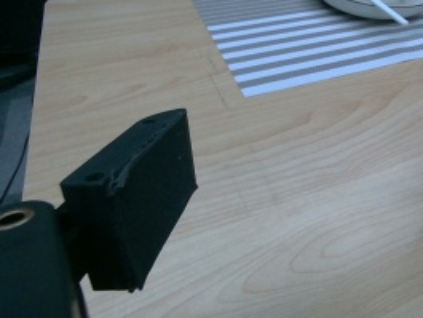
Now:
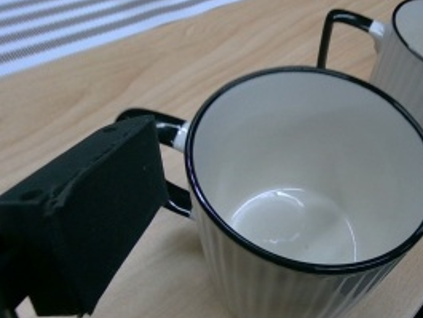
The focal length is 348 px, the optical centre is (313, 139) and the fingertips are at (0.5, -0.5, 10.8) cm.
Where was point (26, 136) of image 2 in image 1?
[328, 126]
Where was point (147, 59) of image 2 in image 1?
[398, 85]
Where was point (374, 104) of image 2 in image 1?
out of view
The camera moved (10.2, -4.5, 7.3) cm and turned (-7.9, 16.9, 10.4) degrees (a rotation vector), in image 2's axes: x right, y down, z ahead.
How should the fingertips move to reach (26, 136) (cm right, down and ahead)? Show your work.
In image 1: (328, 126)
Lens distortion: small
Without the rotation = (328, 126) rotated by (7.9, -16.9, -10.4) degrees = (216, 83)
Shift in x = 216 - 26 = 190 px
Pixels from centre = 216 - 313 = -97 px
Depth = (focal length * move right - pixels from centre * move ahead) / shift = (348 * 10.2 - (-97) * 7.3) / 190 = (3549.6 - (-708.1)) / 190 = 4257.7 / 190 = 22.4 cm
Right of the camera ≈ -18.7 cm
Down from the camera ≈ -0.2 cm
From the fingertips = (right, down, depth) - fingertips = (-18.7, -0.2, 22.4) - (0.5, -0.5, 10.8) = (-19.2, 0.3, 11.6) cm
If I closed now, would that point be between the fingertips? no
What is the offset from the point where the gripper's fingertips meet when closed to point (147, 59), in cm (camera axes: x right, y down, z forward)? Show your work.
In image 1: (398, 85)
Lens distortion: small
Without the rotation = (398, 85) rotated by (7.9, -16.9, -10.4) degrees = (280, 31)
Shift in x = 280 - 147 = 133 px
Pixels from centre = 280 - 313 = -33 px
Depth = (focal length * move right - pixels from centre * move ahead) / shift = (348 * 10.2 - (-33) * 7.3) / 133 = (3549.6 - (-240.9)) / 133 = 3790.5 / 133 = 28.5 cm
Right of the camera = (x - centre x) * depth / focal length = (147 - 313) * 28.5 / 348 = -13.6 cm
Down from the camera = (y - centre y) * depth / focal length = (59 - 139) * 28.5 / 348 = -6.6 cm
From the fingertips = (right, down, depth) - fingertips = (-13.6, -6.6, 28.5) - (0.5, -0.5, 10.8) = (-14.1, -6.1, 17.7) cm
If I closed now, would that point be between the fingertips? no
